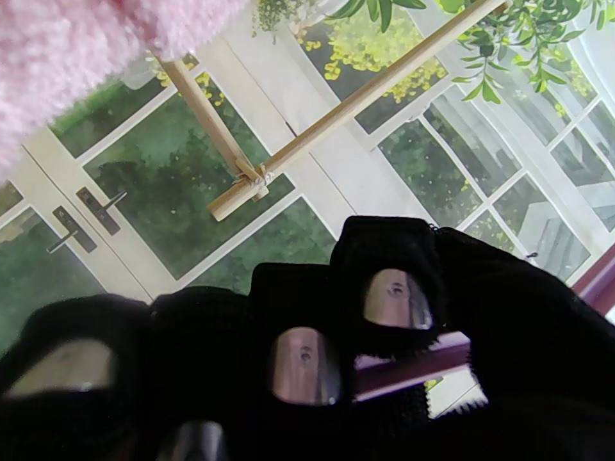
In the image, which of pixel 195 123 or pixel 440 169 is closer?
pixel 195 123

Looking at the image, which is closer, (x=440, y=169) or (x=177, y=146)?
(x=177, y=146)

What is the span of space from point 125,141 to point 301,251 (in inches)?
11.20

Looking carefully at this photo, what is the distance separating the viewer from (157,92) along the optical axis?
462mm

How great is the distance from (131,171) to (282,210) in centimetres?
21.4

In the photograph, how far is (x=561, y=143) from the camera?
0.60 metres

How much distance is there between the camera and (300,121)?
51.7 cm

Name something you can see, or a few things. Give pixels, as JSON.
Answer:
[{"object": "purple bar", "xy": [413, 365]}]

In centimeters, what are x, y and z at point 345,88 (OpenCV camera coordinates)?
(5.5, -20.9, 52.1)

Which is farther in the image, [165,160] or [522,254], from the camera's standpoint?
[522,254]

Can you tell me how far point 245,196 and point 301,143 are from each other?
0.06 meters

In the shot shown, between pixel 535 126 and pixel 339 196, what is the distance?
353 mm

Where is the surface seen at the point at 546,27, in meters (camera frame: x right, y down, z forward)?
(0.393, -0.335, 0.600)

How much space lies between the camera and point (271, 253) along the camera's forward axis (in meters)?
0.50

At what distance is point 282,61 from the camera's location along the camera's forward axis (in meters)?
0.50

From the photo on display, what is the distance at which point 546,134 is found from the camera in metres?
0.59

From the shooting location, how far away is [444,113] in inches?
22.02

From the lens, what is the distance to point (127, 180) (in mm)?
463
